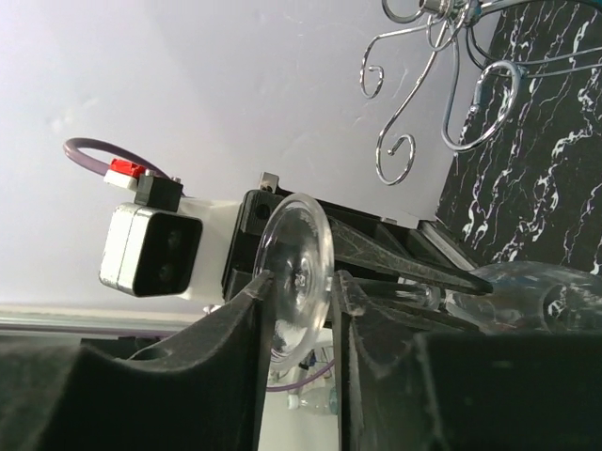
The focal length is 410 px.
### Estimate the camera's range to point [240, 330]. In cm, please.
The depth is 9.0 cm.

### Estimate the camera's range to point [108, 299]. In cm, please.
The depth is 84.0 cm.

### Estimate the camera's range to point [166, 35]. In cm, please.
The depth is 66.5 cm.

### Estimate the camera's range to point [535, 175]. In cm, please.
The depth is 58.3 cm.

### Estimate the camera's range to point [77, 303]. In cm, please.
The depth is 83.3 cm.

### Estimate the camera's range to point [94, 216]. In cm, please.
The depth is 76.8 cm.

